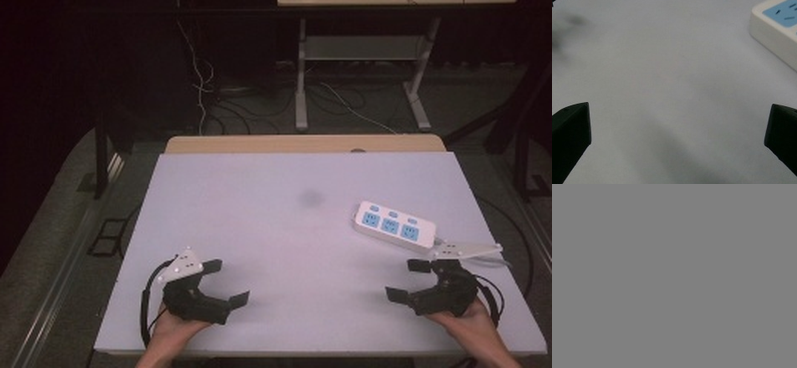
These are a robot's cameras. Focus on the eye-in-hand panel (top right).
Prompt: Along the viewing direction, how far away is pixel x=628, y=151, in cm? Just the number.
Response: 16.2

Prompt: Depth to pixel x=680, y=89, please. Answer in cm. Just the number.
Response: 18.9

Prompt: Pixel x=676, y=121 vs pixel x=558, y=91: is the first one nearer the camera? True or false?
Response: true

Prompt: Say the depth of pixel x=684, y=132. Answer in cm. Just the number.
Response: 16.0

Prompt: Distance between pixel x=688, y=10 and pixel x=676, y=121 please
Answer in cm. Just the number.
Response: 18.0

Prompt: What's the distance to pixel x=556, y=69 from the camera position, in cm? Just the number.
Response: 27.2

